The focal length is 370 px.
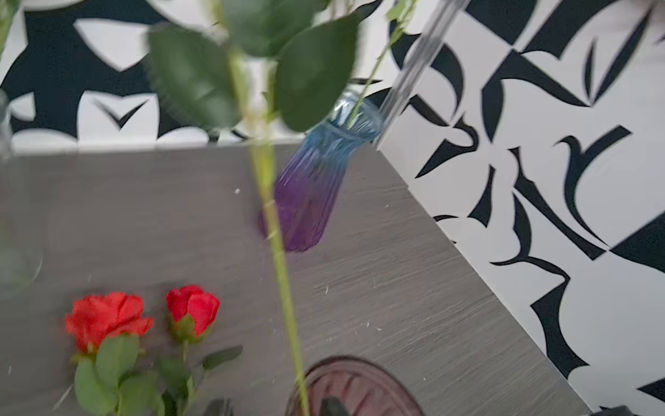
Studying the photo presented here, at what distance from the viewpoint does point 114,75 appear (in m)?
0.506

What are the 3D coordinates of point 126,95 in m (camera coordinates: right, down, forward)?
(-0.324, -0.166, 0.536)

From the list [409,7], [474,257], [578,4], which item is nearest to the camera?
[409,7]

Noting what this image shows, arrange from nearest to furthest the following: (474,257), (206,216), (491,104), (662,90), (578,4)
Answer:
(206,216) < (662,90) < (578,4) < (491,104) < (474,257)

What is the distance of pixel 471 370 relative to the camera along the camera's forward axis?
1.902ft

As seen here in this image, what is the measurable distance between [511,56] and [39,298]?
0.816 m

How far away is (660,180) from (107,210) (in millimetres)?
782

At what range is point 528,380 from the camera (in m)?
0.617

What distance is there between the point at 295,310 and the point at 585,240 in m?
0.497

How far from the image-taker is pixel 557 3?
0.674 meters

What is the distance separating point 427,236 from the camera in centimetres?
75.4

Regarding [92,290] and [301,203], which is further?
[301,203]

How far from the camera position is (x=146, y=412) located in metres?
0.347

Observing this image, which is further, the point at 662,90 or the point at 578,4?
the point at 578,4

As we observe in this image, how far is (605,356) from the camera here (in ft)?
2.230

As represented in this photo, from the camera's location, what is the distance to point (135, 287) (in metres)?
0.421

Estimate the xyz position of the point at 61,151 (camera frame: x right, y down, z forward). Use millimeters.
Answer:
(-408, -81, 498)

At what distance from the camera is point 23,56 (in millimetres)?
423

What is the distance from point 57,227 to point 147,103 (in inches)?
9.43

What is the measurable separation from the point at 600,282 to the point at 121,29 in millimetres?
818

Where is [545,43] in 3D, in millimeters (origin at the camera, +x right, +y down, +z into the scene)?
(348, -259, 693)

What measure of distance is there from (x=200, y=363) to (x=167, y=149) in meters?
0.353
